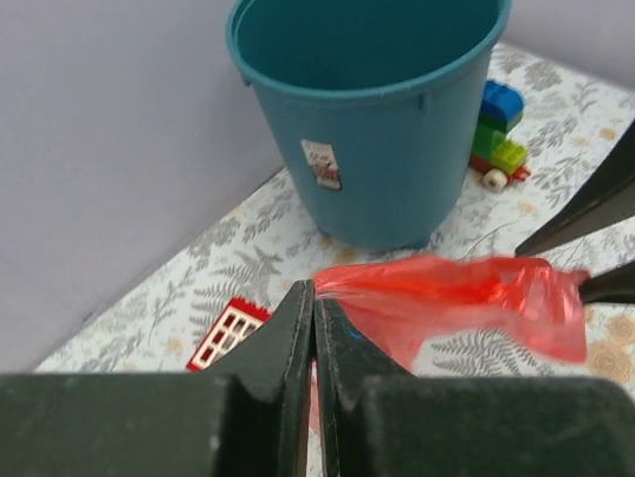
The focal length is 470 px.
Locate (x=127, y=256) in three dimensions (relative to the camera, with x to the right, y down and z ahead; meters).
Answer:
(-0.244, 0.023, 0.593)

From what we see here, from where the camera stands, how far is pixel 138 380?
34 millimetres

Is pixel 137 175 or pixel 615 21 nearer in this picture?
pixel 137 175

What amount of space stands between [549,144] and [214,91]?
1.465 ft

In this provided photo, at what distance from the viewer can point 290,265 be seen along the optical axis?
591mm

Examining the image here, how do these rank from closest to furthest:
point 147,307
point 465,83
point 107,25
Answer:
point 465,83, point 107,25, point 147,307

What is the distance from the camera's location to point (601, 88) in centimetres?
66.6

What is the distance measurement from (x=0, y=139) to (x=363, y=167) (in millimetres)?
336

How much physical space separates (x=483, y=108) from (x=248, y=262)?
0.340 meters

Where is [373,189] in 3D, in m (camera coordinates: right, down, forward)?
(0.054, -0.047, 0.448)

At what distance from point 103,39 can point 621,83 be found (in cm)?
71.5

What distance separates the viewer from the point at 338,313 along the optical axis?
0.114m

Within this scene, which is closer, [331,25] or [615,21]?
[331,25]

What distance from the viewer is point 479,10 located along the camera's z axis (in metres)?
0.419

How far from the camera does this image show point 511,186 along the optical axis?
0.599 m

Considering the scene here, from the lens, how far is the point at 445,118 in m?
0.390

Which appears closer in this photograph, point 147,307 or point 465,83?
point 465,83

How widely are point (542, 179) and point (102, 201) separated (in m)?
0.543

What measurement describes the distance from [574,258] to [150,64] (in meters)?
0.515

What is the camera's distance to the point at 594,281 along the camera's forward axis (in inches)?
8.52

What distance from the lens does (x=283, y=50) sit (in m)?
0.496

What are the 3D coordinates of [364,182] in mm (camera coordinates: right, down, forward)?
(44, -52, 437)

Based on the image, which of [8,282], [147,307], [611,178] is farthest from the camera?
[147,307]
